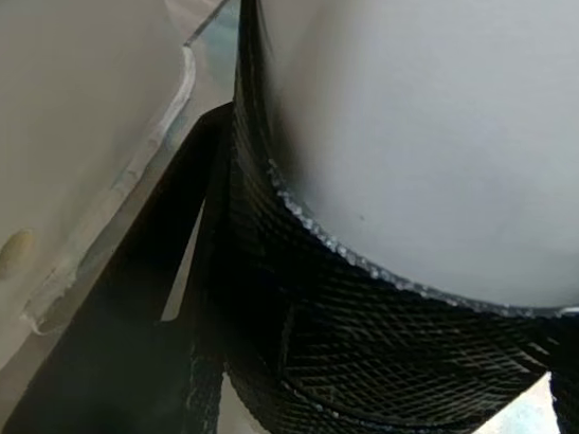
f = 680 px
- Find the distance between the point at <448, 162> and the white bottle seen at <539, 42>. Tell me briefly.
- Roughly 14 mm.
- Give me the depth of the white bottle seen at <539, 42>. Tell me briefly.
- I'd estimate 50 mm.
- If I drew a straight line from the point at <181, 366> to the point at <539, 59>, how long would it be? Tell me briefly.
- I'd say 50 mm.
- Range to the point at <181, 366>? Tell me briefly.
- Maybe 77 mm.
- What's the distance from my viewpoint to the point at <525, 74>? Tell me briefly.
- The depth is 52 mm.
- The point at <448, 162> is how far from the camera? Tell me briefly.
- Maybe 60 mm.
